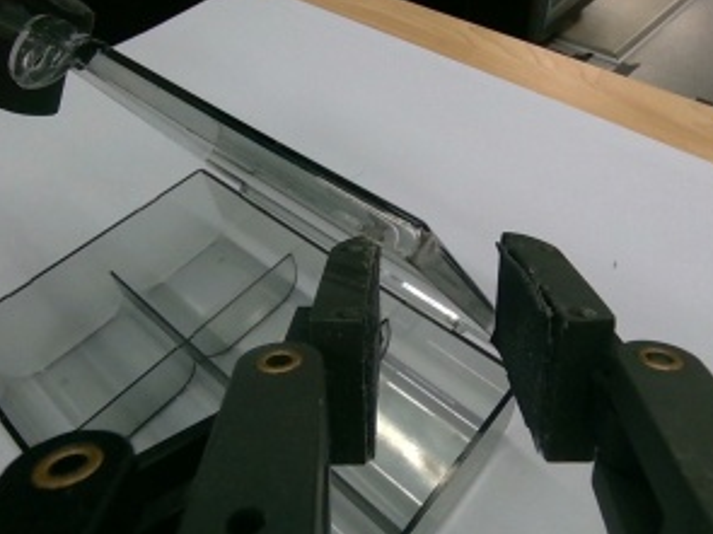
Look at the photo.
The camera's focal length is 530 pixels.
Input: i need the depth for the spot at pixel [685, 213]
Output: 26.6 centimeters
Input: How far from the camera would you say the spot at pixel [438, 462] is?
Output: 20.0 centimeters
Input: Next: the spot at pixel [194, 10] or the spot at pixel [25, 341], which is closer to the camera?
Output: the spot at pixel [25, 341]
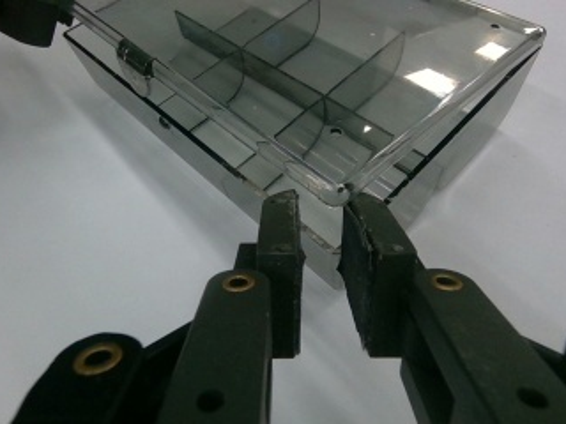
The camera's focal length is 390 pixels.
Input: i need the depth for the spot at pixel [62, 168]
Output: 20.9 centimeters
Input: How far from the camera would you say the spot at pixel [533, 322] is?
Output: 13.3 centimeters
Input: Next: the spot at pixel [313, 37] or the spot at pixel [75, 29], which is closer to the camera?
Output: the spot at pixel [75, 29]
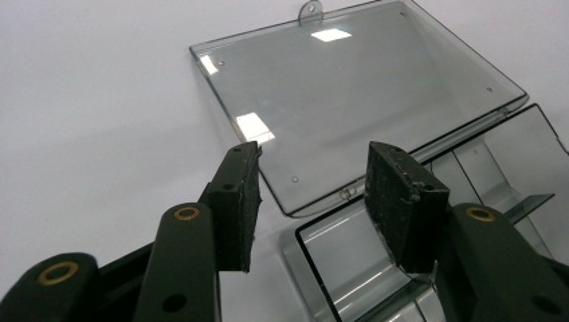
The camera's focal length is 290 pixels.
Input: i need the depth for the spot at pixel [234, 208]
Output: 7.5 centimeters
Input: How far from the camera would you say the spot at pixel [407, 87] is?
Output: 22.0 centimeters
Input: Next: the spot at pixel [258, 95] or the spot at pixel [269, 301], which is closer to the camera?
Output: the spot at pixel [269, 301]
